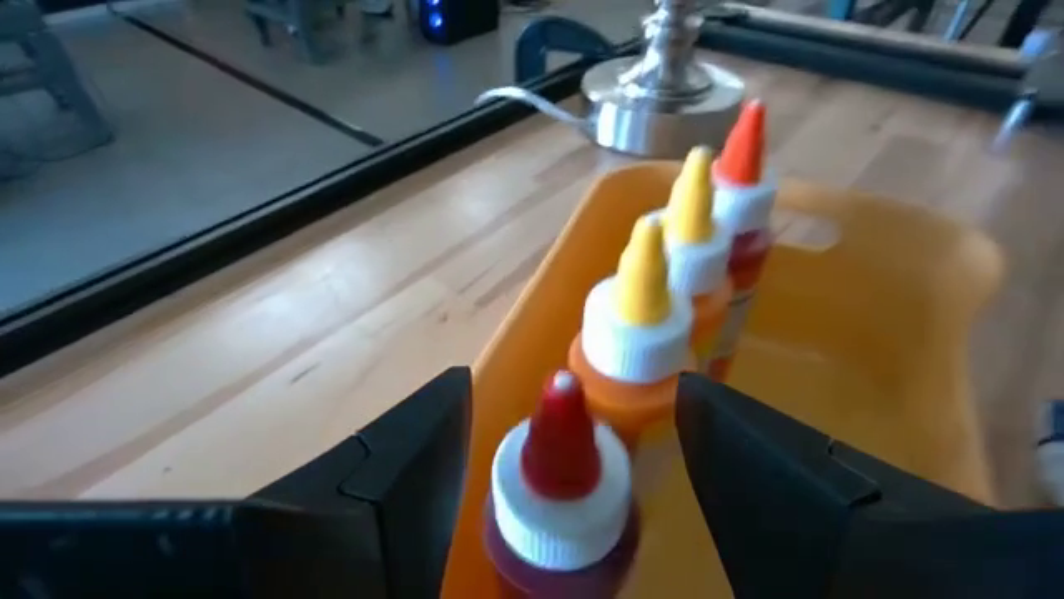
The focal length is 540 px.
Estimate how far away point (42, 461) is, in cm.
21.8
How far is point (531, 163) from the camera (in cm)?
40.0
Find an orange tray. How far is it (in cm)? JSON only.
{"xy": [852, 358], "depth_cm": 23.6}
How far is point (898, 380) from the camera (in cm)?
21.5
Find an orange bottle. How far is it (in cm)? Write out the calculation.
Pixel: (629, 350)
Opposite edges: (583, 313), (688, 350)
Size in the image = sqrt((688 - 583)^2 + (350 - 313)^2) = 111 px
True size ≈ 2.9 cm
Distance from the camera = focal length * true size / size in the image = 540 * 2.9 / 111 = 14.1 cm
